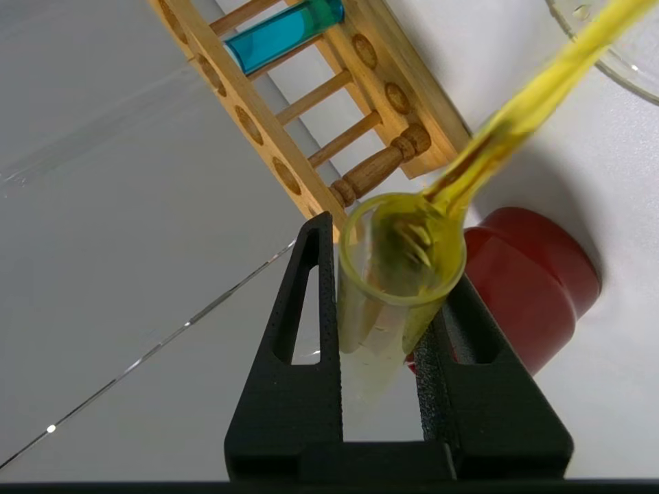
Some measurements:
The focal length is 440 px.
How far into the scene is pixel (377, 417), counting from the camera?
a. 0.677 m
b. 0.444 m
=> b
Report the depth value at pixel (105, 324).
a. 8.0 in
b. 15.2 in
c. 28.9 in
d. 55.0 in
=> b
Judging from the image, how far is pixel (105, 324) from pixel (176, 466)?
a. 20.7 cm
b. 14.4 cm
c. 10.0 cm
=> b
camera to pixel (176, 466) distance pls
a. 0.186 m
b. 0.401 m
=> b
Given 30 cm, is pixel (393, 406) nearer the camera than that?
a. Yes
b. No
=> b
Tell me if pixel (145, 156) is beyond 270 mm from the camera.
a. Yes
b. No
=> a
